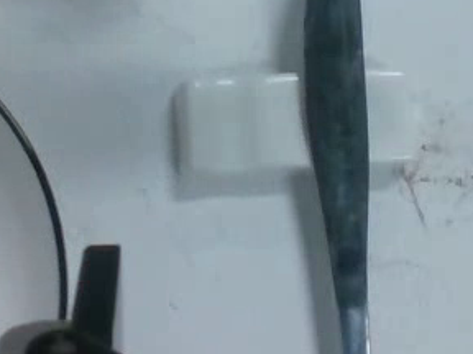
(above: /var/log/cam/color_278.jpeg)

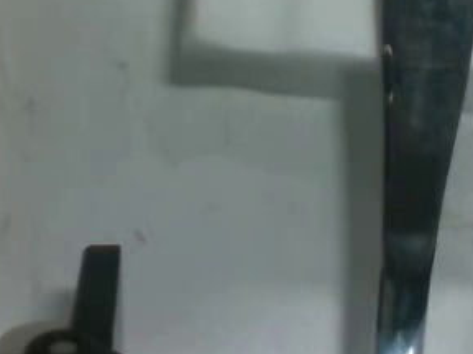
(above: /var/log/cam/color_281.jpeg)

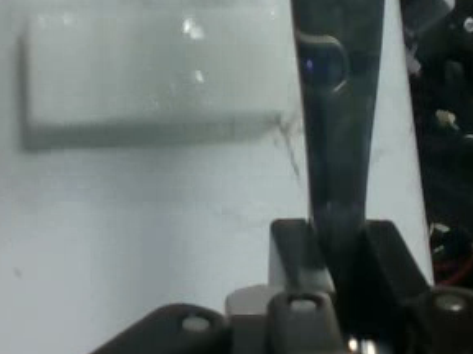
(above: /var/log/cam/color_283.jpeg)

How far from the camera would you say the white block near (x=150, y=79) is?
10.3 inches

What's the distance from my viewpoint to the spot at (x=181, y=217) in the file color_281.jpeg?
8.1 inches

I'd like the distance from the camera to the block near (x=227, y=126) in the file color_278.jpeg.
11.8 inches

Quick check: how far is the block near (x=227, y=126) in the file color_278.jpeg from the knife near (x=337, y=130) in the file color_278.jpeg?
1.3 inches

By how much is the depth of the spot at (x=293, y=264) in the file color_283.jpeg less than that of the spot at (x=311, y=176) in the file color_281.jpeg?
1.7 inches

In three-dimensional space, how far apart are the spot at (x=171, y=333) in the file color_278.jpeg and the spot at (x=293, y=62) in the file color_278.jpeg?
3.7 inches

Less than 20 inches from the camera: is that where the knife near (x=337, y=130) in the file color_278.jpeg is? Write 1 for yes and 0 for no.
1

